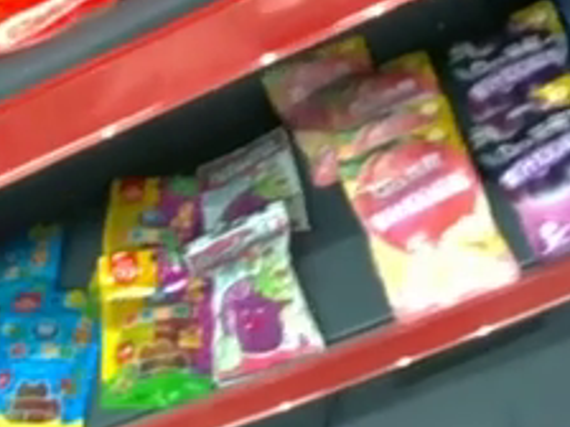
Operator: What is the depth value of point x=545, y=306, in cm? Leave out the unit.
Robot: 75.4
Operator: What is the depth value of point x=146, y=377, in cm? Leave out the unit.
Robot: 77.5
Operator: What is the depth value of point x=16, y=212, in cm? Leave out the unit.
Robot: 93.2
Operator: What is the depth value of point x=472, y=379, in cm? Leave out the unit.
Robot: 108.5
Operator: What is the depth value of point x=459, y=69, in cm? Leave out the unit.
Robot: 83.9
